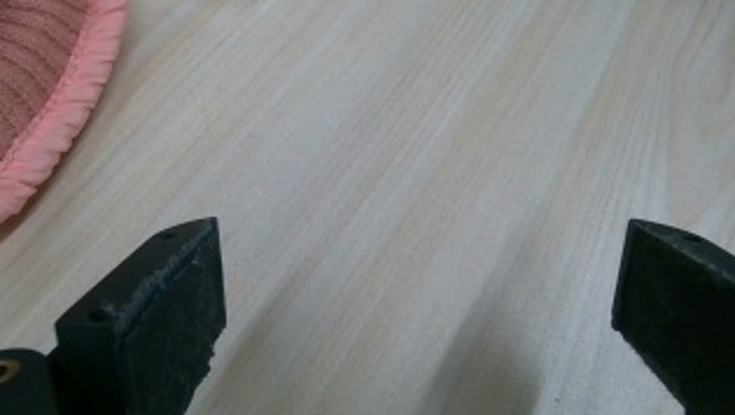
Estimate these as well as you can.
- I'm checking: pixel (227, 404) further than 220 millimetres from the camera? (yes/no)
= No
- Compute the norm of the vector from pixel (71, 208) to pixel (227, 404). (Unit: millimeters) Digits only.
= 63
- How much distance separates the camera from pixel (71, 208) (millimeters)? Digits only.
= 126
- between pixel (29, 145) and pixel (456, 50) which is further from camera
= pixel (456, 50)
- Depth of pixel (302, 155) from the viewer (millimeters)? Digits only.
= 139
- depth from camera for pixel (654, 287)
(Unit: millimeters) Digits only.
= 85
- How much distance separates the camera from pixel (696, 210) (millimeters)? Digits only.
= 143
